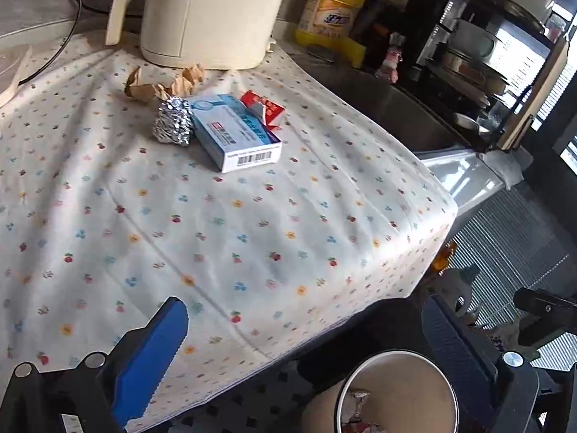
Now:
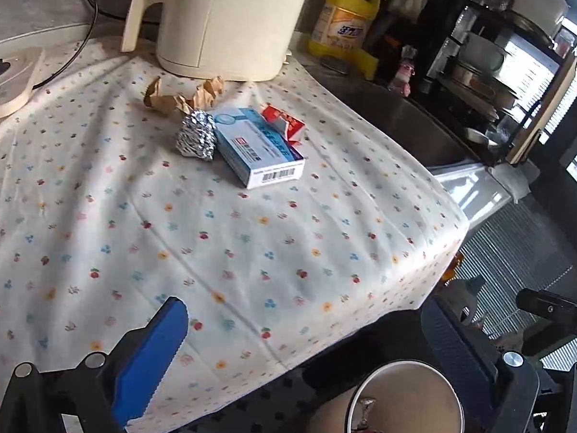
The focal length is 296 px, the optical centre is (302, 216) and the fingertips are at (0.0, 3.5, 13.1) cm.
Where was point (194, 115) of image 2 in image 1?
[169, 101]
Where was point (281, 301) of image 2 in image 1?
[252, 284]
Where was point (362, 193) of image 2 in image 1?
[343, 176]
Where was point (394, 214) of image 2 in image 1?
[376, 197]
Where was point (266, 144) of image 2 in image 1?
[243, 128]
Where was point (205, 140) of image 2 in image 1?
[179, 125]
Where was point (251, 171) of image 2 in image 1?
[225, 154]
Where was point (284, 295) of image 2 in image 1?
[256, 278]
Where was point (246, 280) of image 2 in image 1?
[217, 263]
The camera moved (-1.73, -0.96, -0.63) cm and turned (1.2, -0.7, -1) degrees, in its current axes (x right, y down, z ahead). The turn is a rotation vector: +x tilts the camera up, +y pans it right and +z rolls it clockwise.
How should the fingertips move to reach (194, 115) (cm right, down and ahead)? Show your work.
Match in image 1: (169, 101)
Lens distortion: too large to triangulate
Estimated depth ≈ 24.7 cm
Right of the camera ≈ -10.0 cm
Down from the camera ≈ -9.3 cm
Offset = (right, down, depth) - fingertips = (-10.0, -9.3, 24.7) - (0.0, 3.5, 13.1) = (-10.0, -12.8, 11.6) cm
Is that point where the fingertips would close? no
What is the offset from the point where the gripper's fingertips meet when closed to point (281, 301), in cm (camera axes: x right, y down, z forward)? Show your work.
Match in image 1: (252, 284)
Lens distortion: small
Without the rotation = (252, 284) rotated by (-1.2, 0.7, 1) degrees = (254, 290)
Parallax in x = 254 - 281 = -27 px
Pixels from centre = 254 - 302 = -48 px
Depth = (focal length × move right - pixels from centre × move ahead) / parallax = (296 × (-1.73) - (-48) × (-0.63)) / (-27) = (-512.08 - 30.24) / (-27) = -542.32 / (-27) = 20.1 cm
Right of the camera = (x - centre x) × depth / focal length = (281 - 302) × 20.1 / 296 = -1.4 cm
Down from the camera = (y - centre y) × depth / focal length = (301 - 216) × 20.1 / 296 = 5.8 cm
Offset = (right, down, depth) - fingertips = (-1.4, 5.8, 20.1) - (0.0, 3.5, 13.1) = (-1.4, 2.3, 7.0) cm
Is that point where the fingertips would close? no
